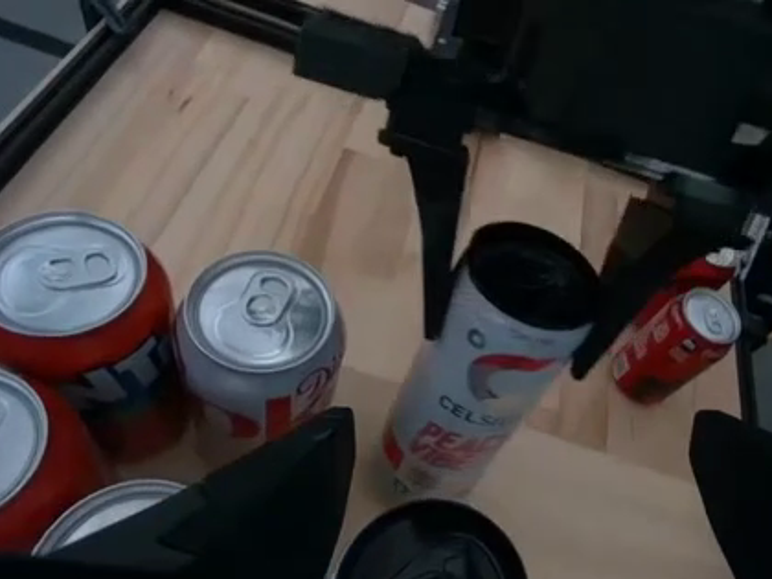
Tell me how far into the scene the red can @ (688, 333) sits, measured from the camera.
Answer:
490 mm
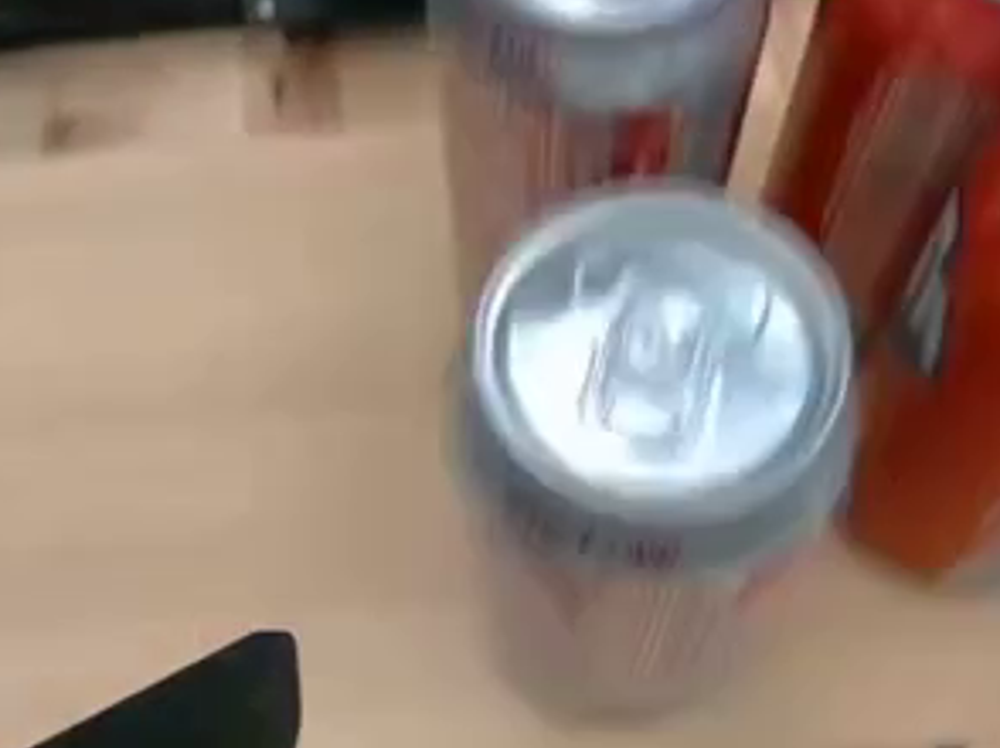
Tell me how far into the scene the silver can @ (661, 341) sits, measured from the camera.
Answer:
170 mm
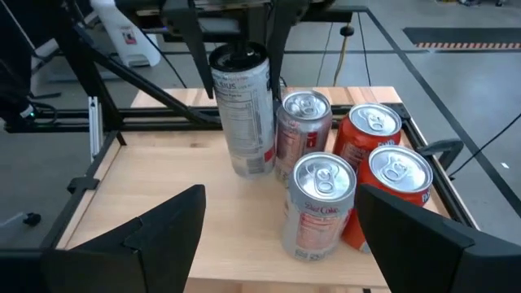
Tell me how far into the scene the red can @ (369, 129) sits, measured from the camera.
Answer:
283 mm
